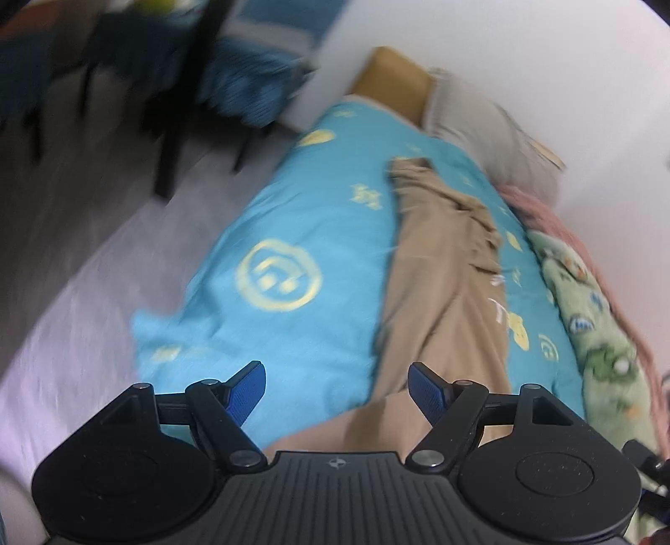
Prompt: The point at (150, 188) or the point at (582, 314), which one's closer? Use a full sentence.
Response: Comparing the point at (582, 314) with the point at (150, 188), the nearer to the camera is the point at (582, 314).

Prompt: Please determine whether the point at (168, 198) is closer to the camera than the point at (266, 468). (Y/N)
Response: N.

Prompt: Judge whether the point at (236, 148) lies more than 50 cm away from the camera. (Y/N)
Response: Y.

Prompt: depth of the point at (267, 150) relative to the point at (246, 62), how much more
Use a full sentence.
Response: The point at (267, 150) is farther from the camera than the point at (246, 62) by 45.5 cm.

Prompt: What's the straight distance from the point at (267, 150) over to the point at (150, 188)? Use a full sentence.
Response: A straight line from the point at (267, 150) to the point at (150, 188) would be 52.0 cm long.

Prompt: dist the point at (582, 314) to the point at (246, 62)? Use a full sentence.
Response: The point at (246, 62) lies at a distance from the point at (582, 314) of about 110.2 cm.

